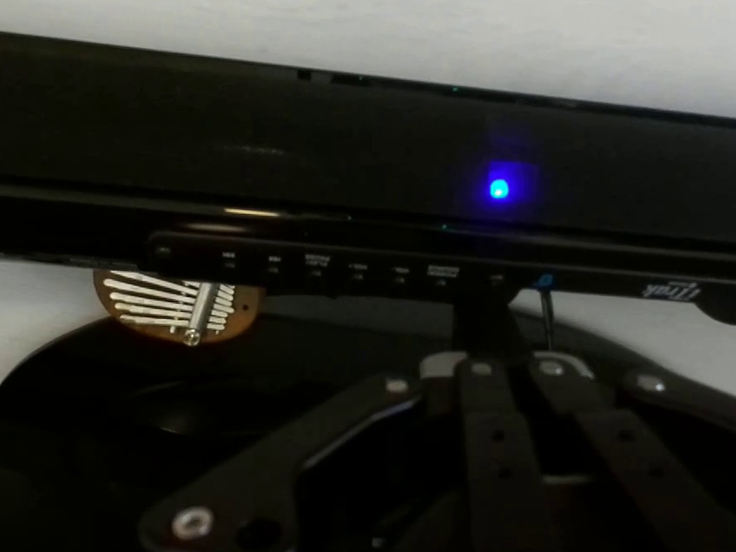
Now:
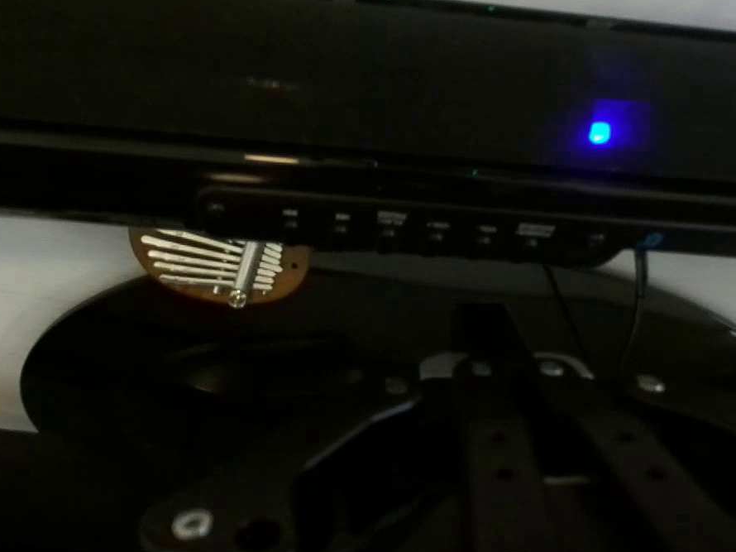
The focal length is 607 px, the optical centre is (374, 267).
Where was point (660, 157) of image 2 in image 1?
[548, 210]
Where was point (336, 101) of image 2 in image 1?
[270, 160]
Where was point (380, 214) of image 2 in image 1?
[307, 257]
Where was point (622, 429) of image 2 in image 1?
on the gripper
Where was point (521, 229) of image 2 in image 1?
[430, 270]
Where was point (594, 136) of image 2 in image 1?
[494, 192]
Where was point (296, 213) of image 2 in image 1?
[234, 255]
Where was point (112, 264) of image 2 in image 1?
[77, 307]
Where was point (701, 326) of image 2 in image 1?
[627, 367]
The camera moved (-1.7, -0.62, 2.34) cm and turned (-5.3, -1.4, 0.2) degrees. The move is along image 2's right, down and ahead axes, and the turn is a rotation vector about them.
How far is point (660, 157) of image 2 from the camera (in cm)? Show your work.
Same point in image 1: (548, 210)
Lens distortion: small
Corrected for the turn = (548, 210) rotated by (5.3, 1.4, -0.2) degrees = (566, 151)
Disparity in x = 566 − 660 = -94 px
Pixels from centre = 566 − 374 = 192 px
Depth = (focal length × move right − pixels from centre × move ahead) / disparity = (607 × (-1.7) − 192 × 2.34) / (-94) = (-1031.9 − 449.28) / (-94) = -1481.18 / (-94) = 15.8 cm
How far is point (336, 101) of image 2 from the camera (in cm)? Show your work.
Same point in image 1: (270, 160)
Lens distortion: small
Corrected for the turn = (270, 160) rotated by (5.3, 1.4, -0.2) degrees = (283, 102)
Disparity in x = 283 − 336 = -53 px
Pixels from centre = 283 − 374 = -91 px
Depth = (focal length × move right − pixels from centre × move ahead) / disparity = (607 × (-1.7) − (-91) × 2.34) / (-53) = (-1031.9 − (-212.94)) / (-53) = -818.96 / (-53) = 15.5 cm
